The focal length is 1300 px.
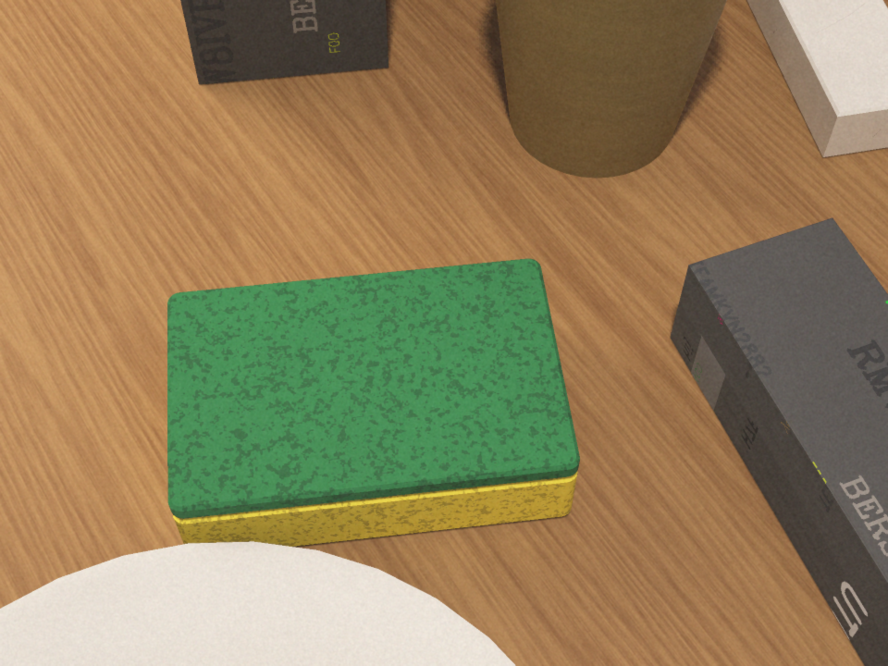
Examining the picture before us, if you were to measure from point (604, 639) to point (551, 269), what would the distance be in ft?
0.397

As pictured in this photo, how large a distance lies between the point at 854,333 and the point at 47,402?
0.751ft

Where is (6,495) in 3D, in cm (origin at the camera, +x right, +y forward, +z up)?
(-12.2, 36.2, -4.5)

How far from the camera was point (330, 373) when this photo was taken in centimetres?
34.9

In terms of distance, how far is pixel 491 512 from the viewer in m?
0.349

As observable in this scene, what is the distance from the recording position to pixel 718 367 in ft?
1.194

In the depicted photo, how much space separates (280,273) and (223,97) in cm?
8.0

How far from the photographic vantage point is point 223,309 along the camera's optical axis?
36.1cm

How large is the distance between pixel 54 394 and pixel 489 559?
137 millimetres

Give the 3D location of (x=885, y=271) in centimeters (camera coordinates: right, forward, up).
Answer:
(13.8, 40.6, 1.9)

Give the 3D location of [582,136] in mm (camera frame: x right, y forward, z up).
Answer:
(44, 409, 62)

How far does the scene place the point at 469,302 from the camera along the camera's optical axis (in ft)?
1.189

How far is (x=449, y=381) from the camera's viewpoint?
0.348 metres

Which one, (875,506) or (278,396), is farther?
(278,396)

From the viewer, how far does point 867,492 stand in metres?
0.321

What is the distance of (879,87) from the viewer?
42.2 centimetres

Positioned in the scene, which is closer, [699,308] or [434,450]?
[434,450]

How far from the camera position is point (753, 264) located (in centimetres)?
36.1

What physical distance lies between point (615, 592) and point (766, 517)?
0.159ft

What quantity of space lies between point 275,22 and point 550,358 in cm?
16.1
